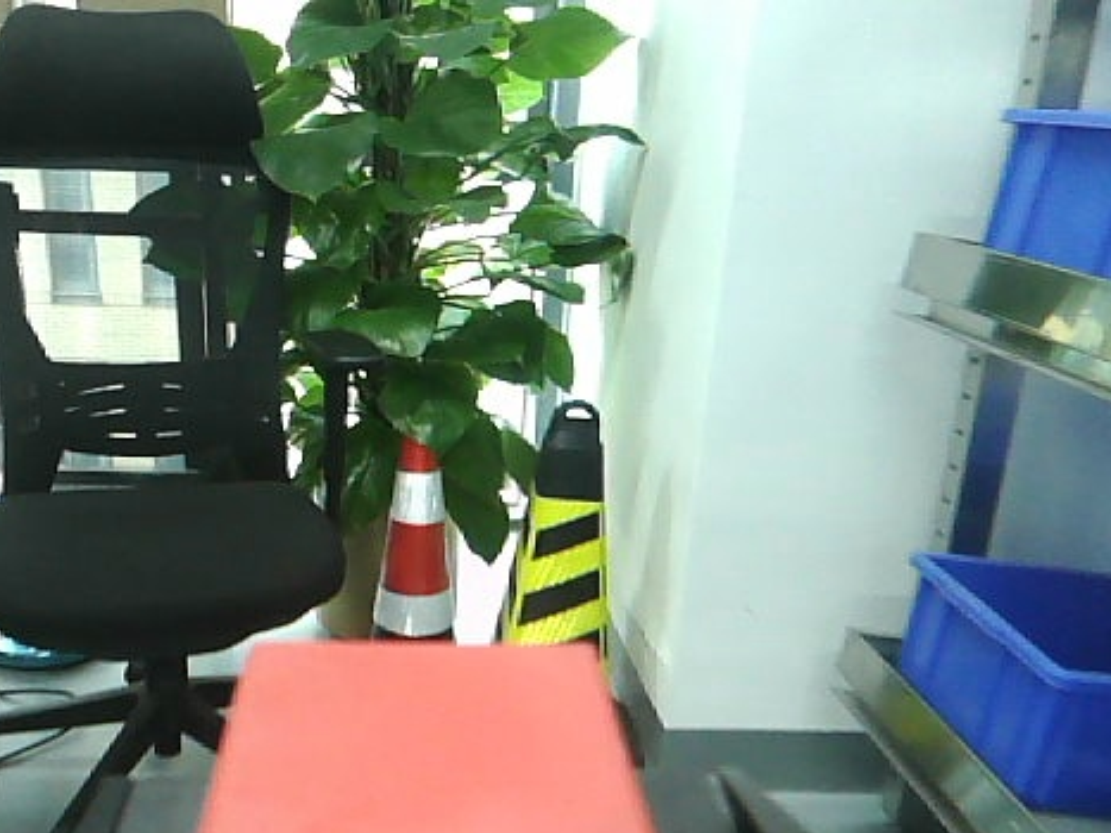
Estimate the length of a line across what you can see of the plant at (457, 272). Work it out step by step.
Physical span ~ 59.1 cm
Endpoints: (291, 295), (626, 250)
Span in the image = sqrt((626 - 291)**2 + (295 - 250)**2) = 338 px
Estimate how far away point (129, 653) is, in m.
1.504
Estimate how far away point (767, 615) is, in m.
1.778
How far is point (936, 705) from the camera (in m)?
1.446
